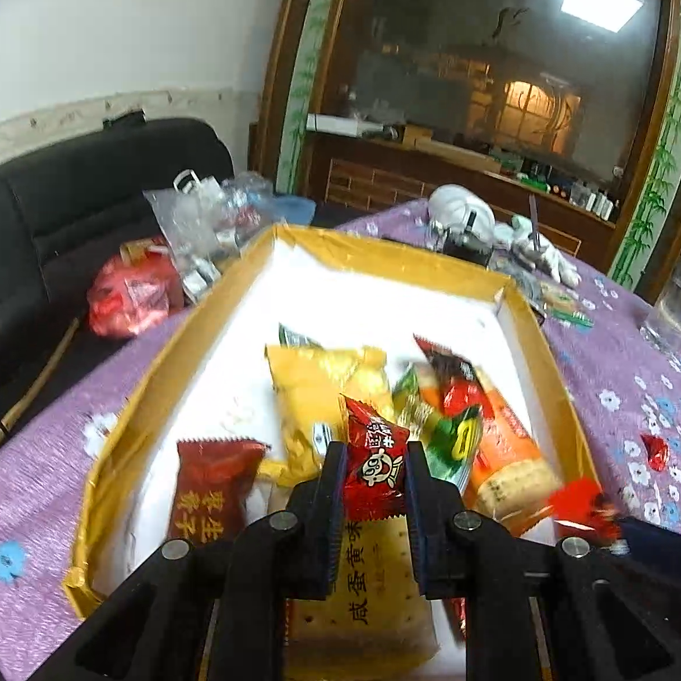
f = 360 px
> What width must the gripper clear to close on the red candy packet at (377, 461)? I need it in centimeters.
1.7 cm
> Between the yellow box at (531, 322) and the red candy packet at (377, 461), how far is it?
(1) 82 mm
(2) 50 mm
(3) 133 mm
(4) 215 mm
4
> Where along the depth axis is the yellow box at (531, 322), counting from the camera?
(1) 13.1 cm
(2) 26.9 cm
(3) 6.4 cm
2
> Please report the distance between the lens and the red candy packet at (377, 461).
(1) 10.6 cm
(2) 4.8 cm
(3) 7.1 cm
1
